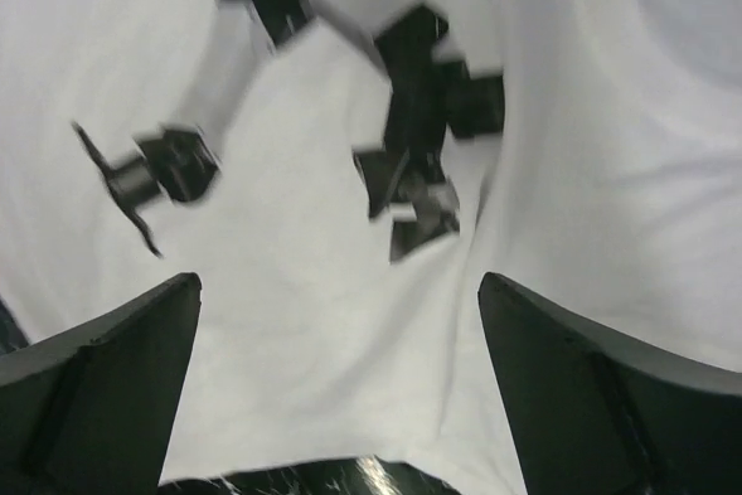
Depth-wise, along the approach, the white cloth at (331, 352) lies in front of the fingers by 3.2 in.
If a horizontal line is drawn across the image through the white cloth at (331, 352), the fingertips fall above it.
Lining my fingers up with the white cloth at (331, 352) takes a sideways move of 0.3 in to the left.
